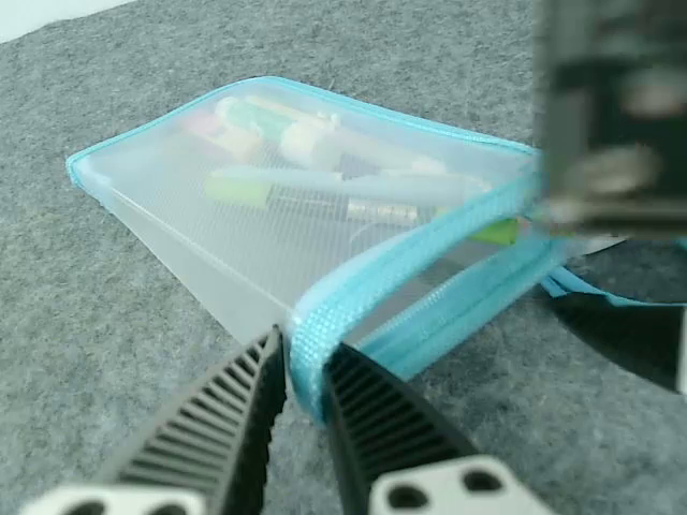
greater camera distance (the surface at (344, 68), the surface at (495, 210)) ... surface at (344, 68)
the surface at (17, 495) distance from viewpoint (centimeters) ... 18.6
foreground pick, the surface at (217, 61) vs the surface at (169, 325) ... surface at (169, 325)
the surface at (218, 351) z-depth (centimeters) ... 20.1
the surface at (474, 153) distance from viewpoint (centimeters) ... 21.1
